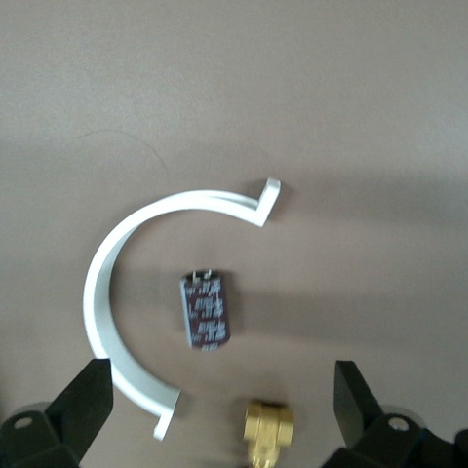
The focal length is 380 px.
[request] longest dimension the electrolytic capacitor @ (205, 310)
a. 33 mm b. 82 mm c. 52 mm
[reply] c. 52 mm
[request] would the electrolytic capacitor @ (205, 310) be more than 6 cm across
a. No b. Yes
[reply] a. No
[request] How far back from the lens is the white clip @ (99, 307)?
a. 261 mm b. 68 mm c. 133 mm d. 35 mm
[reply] a. 261 mm
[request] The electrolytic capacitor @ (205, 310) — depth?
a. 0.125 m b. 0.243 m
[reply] b. 0.243 m
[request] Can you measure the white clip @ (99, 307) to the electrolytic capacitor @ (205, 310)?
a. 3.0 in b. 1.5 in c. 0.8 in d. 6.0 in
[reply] a. 3.0 in
